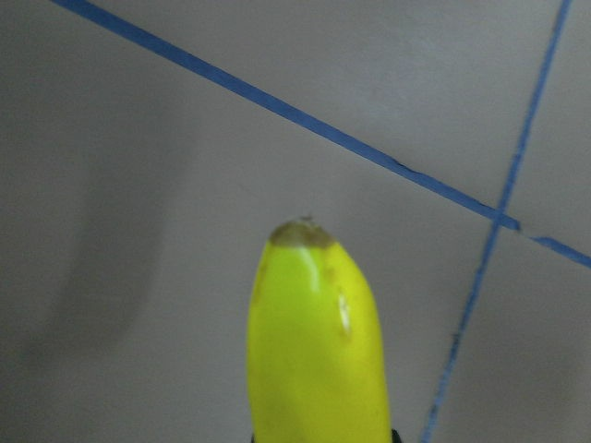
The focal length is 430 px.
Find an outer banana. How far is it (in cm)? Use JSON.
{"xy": [317, 380], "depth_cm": 14.2}
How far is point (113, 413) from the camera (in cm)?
28.7
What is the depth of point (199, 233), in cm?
29.6
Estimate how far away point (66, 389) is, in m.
0.277
